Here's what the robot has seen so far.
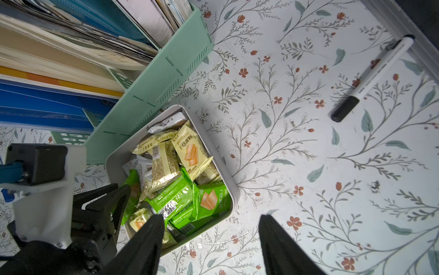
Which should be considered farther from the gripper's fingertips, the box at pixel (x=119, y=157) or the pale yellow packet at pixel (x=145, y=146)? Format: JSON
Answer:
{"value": "box"}
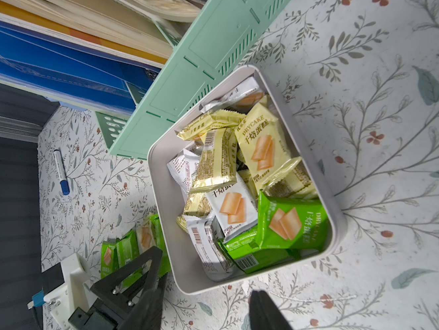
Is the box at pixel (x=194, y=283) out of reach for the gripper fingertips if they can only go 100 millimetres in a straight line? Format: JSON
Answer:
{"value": true}
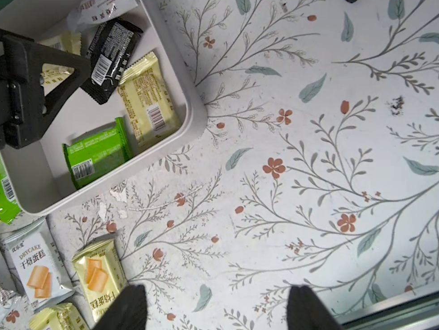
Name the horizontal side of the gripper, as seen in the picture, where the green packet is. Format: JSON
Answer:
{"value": "left"}
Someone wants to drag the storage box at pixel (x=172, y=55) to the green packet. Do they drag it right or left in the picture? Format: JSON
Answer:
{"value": "left"}
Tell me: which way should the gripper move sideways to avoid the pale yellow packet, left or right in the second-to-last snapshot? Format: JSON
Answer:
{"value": "left"}
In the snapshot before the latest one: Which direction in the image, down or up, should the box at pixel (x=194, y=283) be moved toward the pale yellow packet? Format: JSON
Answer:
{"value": "up"}
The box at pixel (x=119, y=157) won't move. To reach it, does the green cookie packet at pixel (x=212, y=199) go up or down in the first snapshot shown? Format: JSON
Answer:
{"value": "up"}
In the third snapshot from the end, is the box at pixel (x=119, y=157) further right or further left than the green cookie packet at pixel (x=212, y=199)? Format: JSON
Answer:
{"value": "left"}
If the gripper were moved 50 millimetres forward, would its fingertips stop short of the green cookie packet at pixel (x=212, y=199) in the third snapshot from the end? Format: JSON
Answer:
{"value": true}
